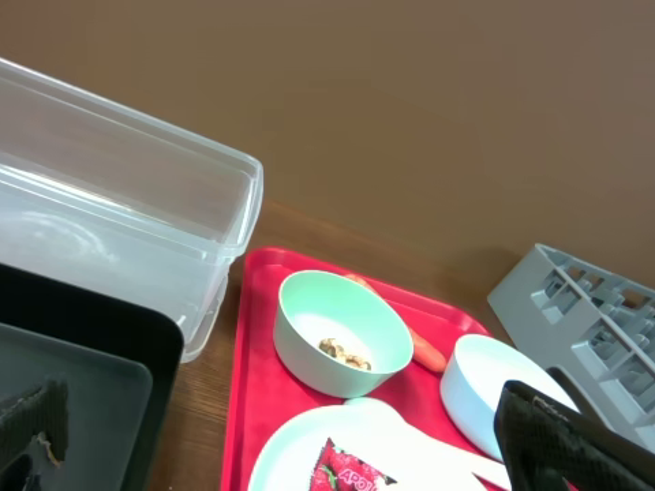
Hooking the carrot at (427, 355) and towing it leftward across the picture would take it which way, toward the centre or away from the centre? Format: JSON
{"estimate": "toward the centre"}
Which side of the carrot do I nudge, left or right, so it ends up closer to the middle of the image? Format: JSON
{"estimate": "right"}
